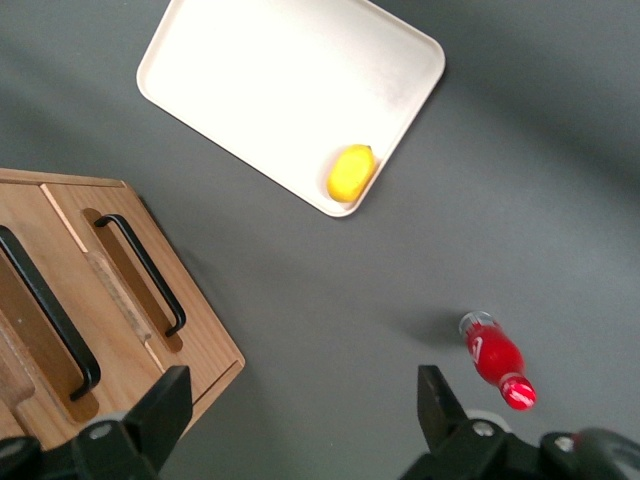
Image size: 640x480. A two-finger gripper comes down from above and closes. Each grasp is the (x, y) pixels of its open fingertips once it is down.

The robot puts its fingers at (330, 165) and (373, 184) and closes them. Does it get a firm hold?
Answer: Yes

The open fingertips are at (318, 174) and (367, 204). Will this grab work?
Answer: Yes

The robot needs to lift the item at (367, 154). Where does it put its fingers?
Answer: [[331, 160], [373, 186]]

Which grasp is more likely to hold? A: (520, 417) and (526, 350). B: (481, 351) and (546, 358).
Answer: A

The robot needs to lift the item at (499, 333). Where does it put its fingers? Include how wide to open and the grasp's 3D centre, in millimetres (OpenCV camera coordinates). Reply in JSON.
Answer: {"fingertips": [[471, 381], [550, 379]], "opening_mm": 75, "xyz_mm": [186, 141, 384]}

